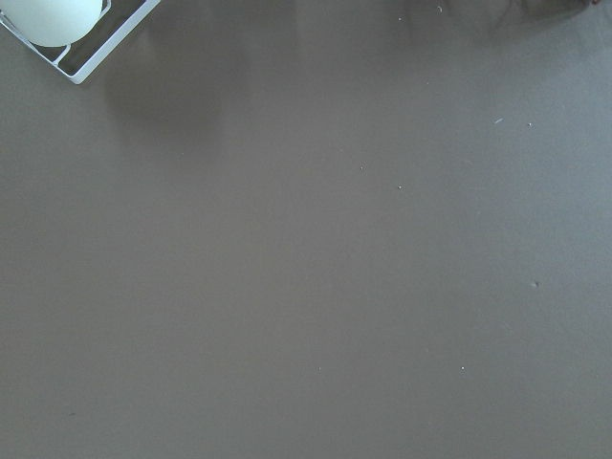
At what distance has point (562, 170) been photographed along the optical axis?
446 millimetres

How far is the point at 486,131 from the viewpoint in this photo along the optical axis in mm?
449

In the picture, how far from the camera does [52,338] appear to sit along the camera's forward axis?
0.396 metres

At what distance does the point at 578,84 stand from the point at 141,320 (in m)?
0.496

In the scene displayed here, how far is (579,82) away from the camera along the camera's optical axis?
463 millimetres

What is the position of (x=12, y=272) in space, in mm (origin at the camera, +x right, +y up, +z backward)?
(-267, -36, -403)

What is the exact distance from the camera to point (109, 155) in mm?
425

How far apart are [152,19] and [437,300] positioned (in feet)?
1.304

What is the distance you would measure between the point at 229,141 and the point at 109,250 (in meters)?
0.152

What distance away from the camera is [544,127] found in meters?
0.453

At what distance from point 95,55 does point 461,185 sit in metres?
0.378

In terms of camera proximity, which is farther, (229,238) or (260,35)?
(260,35)

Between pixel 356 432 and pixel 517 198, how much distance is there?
0.271 m

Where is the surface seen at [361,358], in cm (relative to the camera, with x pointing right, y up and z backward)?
(5.1, -11.5, -40.6)

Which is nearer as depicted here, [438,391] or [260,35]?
[438,391]

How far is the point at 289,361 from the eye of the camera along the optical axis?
402 millimetres

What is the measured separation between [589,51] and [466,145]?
0.179 metres

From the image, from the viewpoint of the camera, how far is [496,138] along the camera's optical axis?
44.8 cm

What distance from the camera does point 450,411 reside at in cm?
40.2

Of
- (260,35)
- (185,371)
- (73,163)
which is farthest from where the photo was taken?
(260,35)

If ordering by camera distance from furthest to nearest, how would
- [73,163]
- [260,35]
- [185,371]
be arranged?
[260,35] > [73,163] > [185,371]

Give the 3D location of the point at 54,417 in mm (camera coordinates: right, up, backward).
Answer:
(-219, -161, -385)

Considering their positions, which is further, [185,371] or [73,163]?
[73,163]
